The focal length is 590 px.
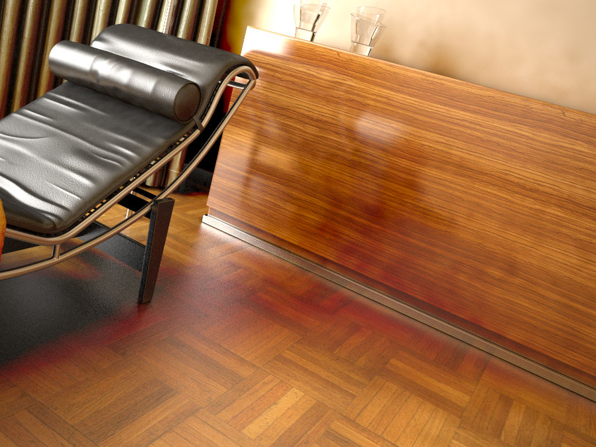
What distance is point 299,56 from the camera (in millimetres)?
2300

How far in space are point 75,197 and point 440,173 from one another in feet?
4.10

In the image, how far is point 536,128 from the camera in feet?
6.36

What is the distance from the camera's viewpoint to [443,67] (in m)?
2.47

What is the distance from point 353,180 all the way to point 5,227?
132 centimetres

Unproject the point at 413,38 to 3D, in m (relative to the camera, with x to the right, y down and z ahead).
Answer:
(0.51, -0.81, 2.51)

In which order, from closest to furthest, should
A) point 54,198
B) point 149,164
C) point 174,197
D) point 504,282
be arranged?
1. point 54,198
2. point 149,164
3. point 504,282
4. point 174,197

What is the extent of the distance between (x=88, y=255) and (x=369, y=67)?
4.03 feet

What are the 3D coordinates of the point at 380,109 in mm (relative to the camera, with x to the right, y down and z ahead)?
(312, -427, 2177)

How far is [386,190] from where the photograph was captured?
7.29 feet

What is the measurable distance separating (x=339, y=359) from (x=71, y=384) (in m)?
0.79

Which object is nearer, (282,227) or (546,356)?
(546,356)

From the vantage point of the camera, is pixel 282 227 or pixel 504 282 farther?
pixel 282 227

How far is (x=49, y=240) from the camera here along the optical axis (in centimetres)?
145

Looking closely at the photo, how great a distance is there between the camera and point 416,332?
216 centimetres

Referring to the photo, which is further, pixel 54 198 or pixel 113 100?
pixel 113 100

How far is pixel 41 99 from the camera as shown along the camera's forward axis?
1.90 meters

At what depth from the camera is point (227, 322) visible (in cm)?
188

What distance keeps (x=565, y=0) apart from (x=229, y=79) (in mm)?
1377

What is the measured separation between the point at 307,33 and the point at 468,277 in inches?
46.2

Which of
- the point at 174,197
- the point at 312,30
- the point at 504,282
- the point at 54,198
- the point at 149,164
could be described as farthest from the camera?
the point at 174,197

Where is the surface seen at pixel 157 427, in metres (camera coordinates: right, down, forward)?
(-0.31, 0.45, 1.36)

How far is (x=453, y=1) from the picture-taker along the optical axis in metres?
2.41
